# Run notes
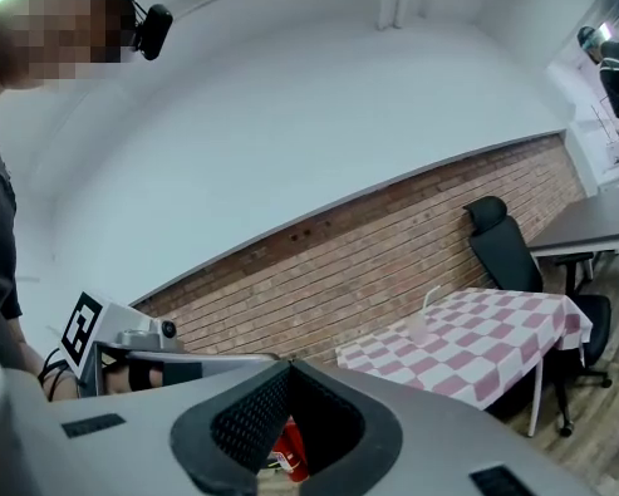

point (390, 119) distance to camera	94.5 cm
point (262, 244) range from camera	102.9 cm
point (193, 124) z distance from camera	100.5 cm
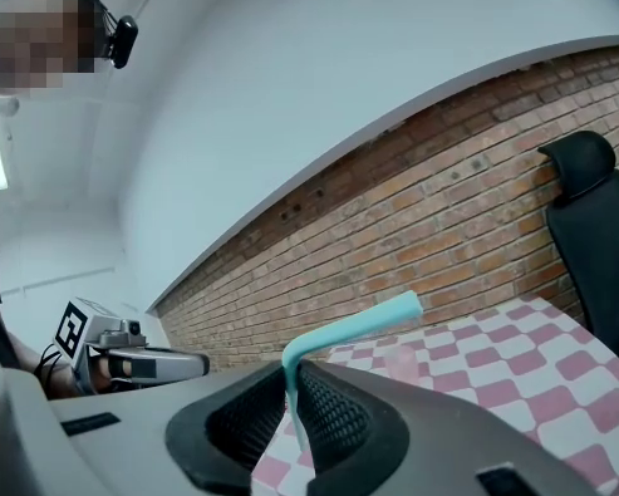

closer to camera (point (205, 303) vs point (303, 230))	point (303, 230)
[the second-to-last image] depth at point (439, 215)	99.5 cm
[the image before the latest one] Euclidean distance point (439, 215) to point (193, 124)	159.5 cm
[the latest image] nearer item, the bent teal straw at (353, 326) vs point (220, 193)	the bent teal straw at (353, 326)
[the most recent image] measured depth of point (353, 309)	73.3 cm
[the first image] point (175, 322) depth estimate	98.9 cm
